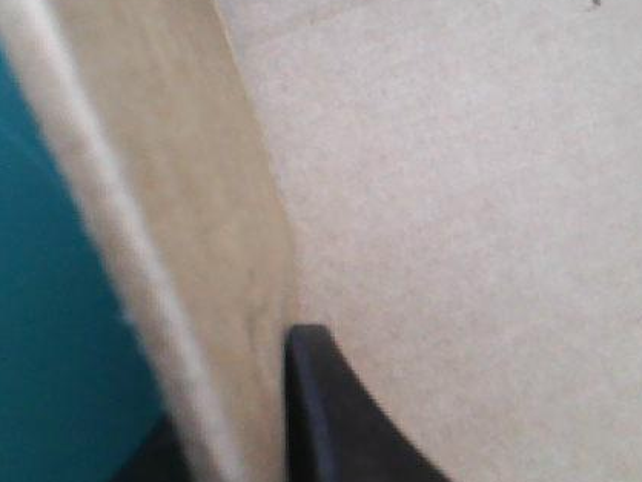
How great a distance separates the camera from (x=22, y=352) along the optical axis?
186 mm

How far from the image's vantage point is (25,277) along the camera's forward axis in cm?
18.4

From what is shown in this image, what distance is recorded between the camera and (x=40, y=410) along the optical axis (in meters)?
0.188

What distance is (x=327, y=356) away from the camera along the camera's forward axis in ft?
0.347

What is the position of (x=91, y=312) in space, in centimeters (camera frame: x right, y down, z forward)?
(-5.6, 1.8, 18.5)

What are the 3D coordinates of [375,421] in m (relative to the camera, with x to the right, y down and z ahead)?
(0.006, 0.021, 0.090)

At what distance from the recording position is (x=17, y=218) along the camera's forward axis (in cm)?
18.1

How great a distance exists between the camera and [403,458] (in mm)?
82

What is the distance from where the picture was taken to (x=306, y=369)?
0.101 m

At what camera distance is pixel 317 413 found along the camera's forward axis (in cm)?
9.1

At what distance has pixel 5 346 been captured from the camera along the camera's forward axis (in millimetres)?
186

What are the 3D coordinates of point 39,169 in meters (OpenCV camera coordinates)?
(-0.068, -0.017, 0.180)
